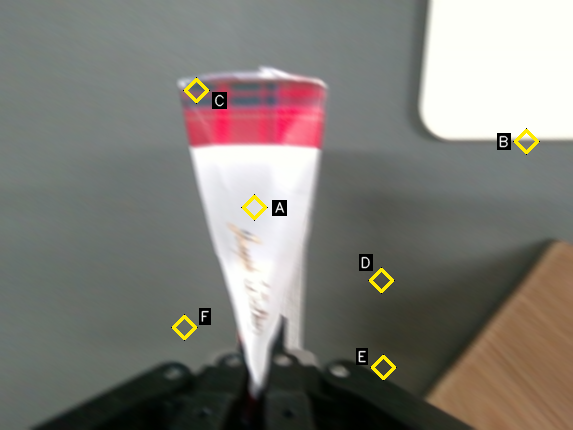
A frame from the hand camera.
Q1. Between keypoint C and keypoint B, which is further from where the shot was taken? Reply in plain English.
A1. The farther one is keypoint B.

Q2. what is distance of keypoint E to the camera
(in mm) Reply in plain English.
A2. 451 mm, roughly.

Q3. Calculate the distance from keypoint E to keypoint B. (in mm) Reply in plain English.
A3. Approximately 315 mm.

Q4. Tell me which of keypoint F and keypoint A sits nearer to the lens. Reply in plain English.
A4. Keypoint A is closer.

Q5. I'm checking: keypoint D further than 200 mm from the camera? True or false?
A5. true

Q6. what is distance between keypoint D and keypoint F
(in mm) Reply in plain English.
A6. My estimate is 254 mm.

